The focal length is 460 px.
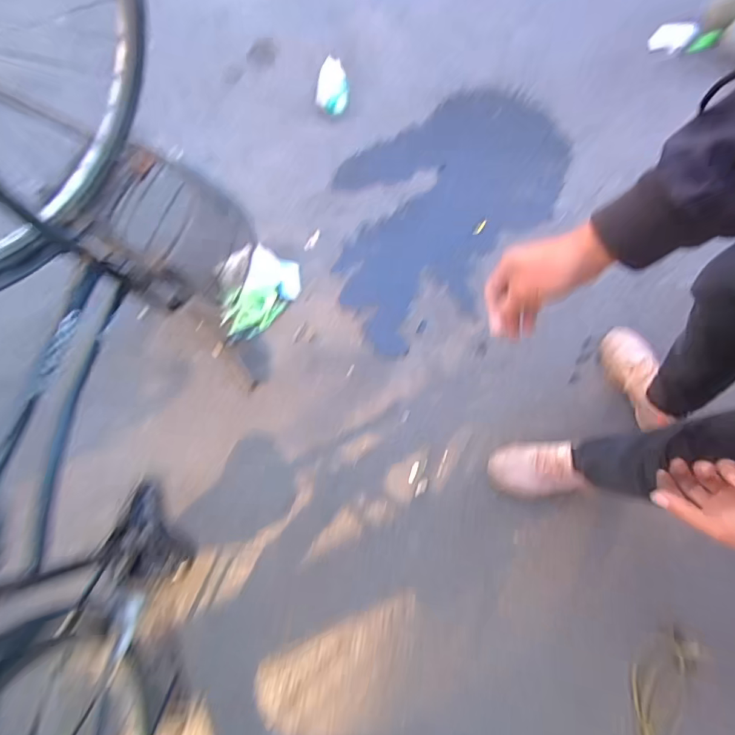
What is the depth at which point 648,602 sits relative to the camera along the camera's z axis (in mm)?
1029

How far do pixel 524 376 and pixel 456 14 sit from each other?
52.61 inches

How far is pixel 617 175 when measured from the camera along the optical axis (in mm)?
1243

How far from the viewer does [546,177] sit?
1.26 metres

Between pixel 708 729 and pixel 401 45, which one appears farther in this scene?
pixel 401 45

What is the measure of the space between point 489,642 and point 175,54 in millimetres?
1743

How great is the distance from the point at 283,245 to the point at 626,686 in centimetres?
132.7

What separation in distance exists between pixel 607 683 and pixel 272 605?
0.76 metres

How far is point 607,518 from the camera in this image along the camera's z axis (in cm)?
105.8

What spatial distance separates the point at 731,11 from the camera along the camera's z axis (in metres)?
1.36

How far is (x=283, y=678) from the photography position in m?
1.00

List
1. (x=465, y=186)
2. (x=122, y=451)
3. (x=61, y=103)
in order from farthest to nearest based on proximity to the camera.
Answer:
(x=465, y=186)
(x=122, y=451)
(x=61, y=103)

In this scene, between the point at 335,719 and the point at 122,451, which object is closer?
the point at 335,719

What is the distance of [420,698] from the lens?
100.6cm

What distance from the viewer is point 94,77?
2.117ft

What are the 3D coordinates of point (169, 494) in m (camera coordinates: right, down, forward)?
(-0.478, 0.308, 1.103)

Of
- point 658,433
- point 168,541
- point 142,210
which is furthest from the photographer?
point 168,541

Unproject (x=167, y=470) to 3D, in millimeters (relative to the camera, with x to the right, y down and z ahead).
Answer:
(-492, 252, 1123)

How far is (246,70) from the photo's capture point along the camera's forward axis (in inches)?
55.39

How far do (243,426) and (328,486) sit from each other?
262 mm

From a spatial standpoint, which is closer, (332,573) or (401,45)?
(332,573)

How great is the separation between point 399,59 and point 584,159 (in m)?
0.82

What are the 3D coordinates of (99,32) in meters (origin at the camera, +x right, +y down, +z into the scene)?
(-0.360, -0.450, 0.613)
